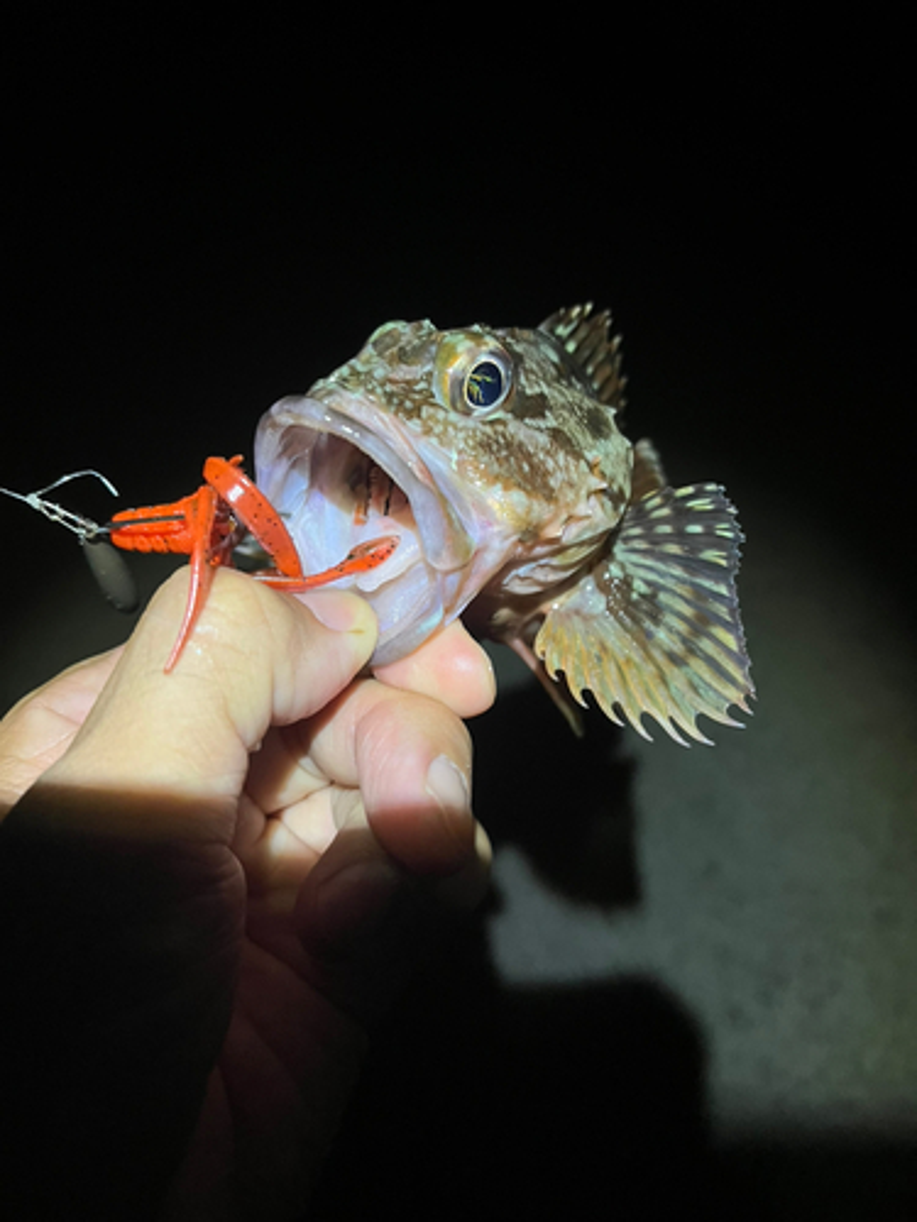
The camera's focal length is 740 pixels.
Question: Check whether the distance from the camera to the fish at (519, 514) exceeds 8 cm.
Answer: Yes

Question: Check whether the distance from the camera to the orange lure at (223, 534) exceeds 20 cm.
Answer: No

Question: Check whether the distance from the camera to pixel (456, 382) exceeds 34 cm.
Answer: No

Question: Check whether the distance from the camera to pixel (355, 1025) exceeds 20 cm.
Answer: No

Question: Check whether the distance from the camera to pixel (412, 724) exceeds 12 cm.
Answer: Yes

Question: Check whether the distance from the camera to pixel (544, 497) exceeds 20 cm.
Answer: No

